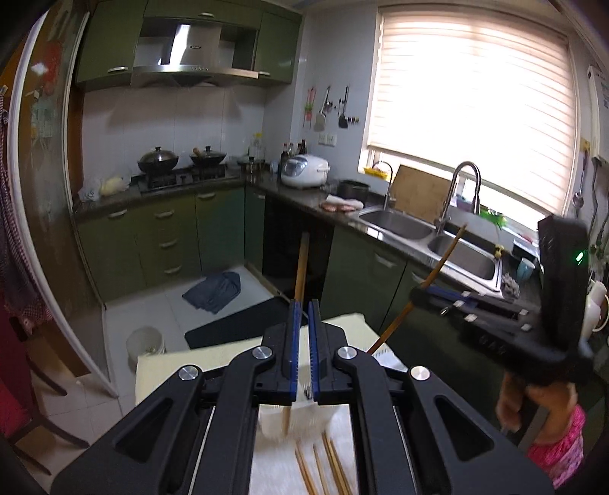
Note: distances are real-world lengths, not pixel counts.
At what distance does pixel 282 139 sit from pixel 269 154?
0.751ft

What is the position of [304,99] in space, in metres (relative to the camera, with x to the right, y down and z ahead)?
(0.019, -1.303, 1.727)

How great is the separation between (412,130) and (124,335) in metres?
2.309

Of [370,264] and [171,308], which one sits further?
[171,308]

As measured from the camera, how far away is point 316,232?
123.3 cm

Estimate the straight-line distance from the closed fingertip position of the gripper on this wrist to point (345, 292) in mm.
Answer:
1091

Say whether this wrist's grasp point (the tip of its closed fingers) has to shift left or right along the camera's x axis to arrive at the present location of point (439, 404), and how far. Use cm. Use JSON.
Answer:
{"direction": "right", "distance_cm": 4.3}

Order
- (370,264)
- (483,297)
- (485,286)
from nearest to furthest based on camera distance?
1. (483,297)
2. (485,286)
3. (370,264)

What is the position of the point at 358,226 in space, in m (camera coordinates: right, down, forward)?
(0.252, -0.105, 1.037)

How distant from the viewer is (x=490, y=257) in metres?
0.901

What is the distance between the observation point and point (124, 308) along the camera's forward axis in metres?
1.351

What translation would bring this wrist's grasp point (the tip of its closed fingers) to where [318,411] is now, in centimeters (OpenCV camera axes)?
(2.4, 21.4, 16.8)

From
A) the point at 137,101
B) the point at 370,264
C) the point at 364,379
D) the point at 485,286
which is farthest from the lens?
the point at 137,101

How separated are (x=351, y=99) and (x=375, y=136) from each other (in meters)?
0.337

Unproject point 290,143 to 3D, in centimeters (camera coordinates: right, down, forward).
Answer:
(-10.3, -92.0, 187.8)

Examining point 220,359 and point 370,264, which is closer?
point 220,359

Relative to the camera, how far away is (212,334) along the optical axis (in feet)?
4.444

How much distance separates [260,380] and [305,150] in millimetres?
1935

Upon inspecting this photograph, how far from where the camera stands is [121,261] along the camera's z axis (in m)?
1.248

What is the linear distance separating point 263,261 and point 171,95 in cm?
160.5

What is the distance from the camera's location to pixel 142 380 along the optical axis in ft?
1.183

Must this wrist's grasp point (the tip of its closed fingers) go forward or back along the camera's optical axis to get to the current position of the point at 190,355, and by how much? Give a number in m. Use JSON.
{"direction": "forward", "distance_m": 0.326}

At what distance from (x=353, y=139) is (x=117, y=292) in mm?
2065

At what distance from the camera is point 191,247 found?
63.24 inches

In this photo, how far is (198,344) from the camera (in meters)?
1.265

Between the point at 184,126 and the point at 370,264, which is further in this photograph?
the point at 184,126

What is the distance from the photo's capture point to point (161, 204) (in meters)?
1.308
